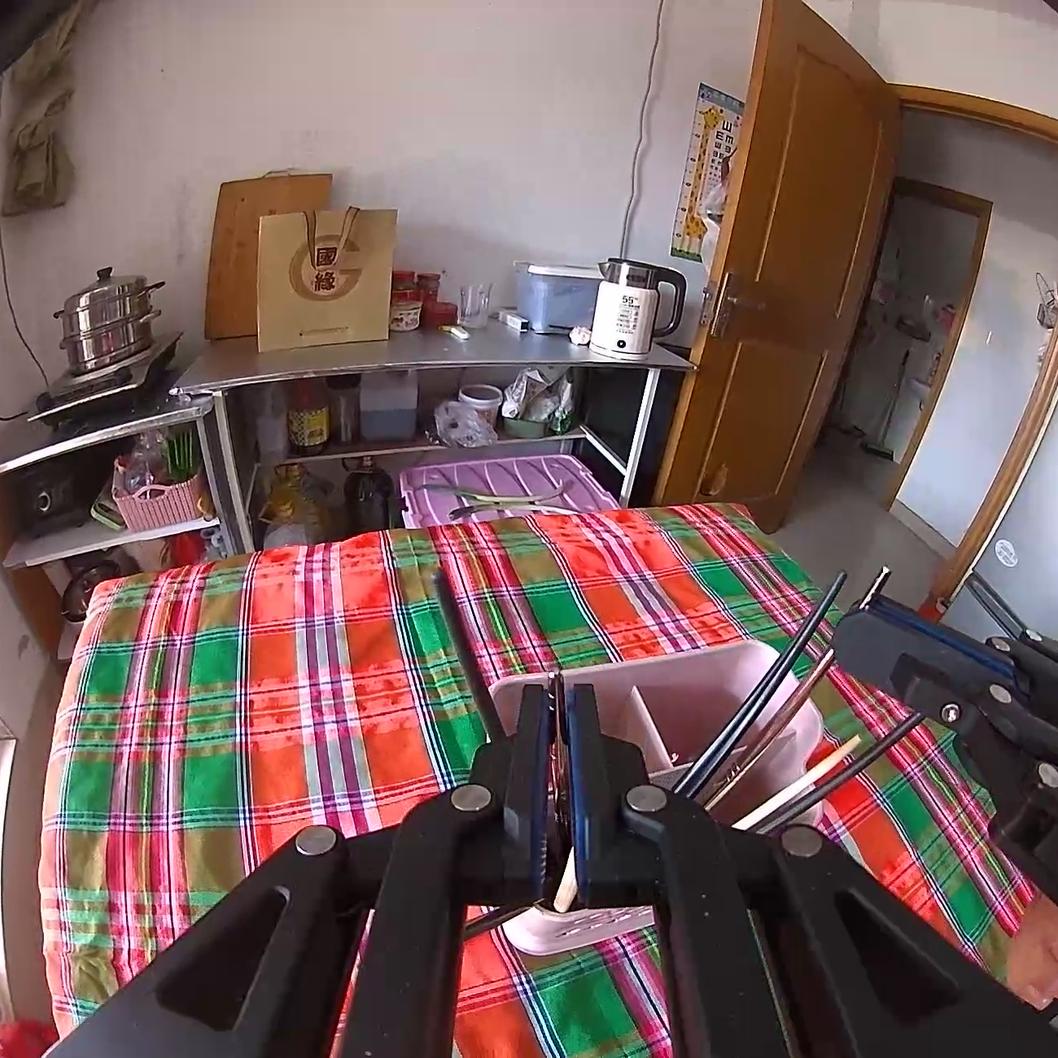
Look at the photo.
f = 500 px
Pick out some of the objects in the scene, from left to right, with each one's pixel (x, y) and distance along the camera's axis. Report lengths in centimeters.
pink plastic basket: [155, 506]; 78.8 cm
wooden cutting board: [230, 308]; 93.6 cm
clear plastic container: [267, 401]; 105.8 cm
brown paper bag: [324, 277]; 85.6 cm
clear plastic container: [343, 389]; 117.6 cm
clear plastic container: [388, 400]; 122.5 cm
purple plastic crate: [430, 497]; 123.7 cm
drinking glass: [474, 299]; 118.6 cm
clear plastic container: [553, 299]; 116.3 cm
white electric kettle: [627, 302]; 101.0 cm
pink plastic basket: [671, 706]; 24.4 cm
wooden door: [733, 451]; 151.0 cm

